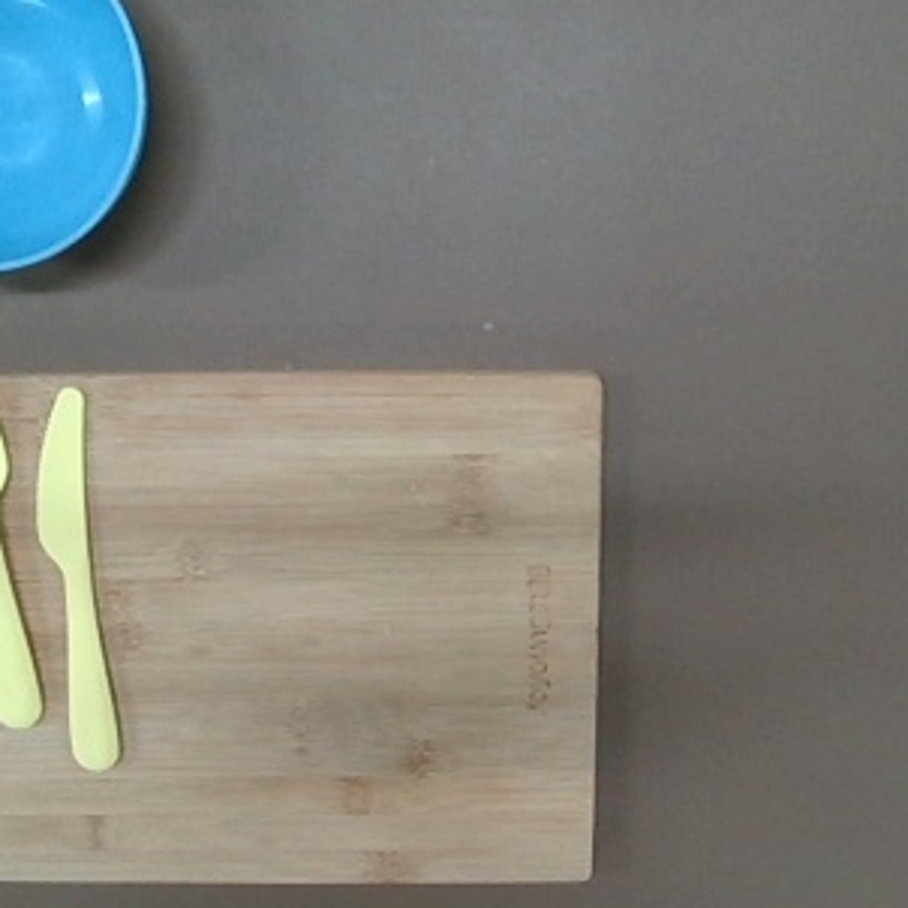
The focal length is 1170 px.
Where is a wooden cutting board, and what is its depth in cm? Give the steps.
Pixel: (350, 560)
Endpoints: (237, 374), (237, 879)
Size in the image = 879 - 374 = 505 px
True size ≈ 23.5 cm
Distance from the camera = focal length × true size / size in the image = 1170 × 23.5 / 505 = 54.4 cm
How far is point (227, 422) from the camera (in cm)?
50.1
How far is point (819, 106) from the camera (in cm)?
48.8
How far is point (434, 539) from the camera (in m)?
0.511
